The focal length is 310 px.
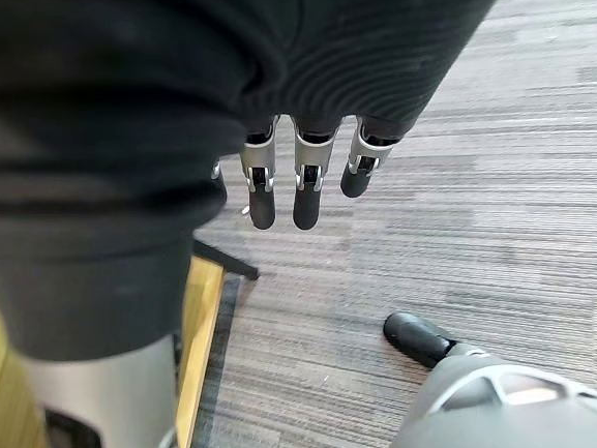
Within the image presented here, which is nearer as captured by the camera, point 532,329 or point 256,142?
point 256,142

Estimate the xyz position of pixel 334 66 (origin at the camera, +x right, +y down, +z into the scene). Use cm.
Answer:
(0.7, -3.1, 6.3)

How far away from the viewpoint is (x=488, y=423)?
141mm

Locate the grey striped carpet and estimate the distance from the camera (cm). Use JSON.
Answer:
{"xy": [480, 184], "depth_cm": 58.1}

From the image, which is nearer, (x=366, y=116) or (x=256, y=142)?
(x=366, y=116)

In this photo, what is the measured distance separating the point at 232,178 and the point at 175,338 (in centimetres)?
71.9

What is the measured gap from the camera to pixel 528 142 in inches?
22.80

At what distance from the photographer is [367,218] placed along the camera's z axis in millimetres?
624

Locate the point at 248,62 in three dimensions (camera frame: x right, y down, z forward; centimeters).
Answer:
(-0.8, -2.7, 5.4)

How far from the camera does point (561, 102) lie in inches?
22.97

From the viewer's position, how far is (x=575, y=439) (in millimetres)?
125

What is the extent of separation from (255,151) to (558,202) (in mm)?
604

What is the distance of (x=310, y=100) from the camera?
0.240ft

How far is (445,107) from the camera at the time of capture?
0.65m

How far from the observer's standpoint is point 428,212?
1.945 ft

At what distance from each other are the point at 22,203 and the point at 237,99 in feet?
0.13

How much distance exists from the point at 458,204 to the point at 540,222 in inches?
4.87
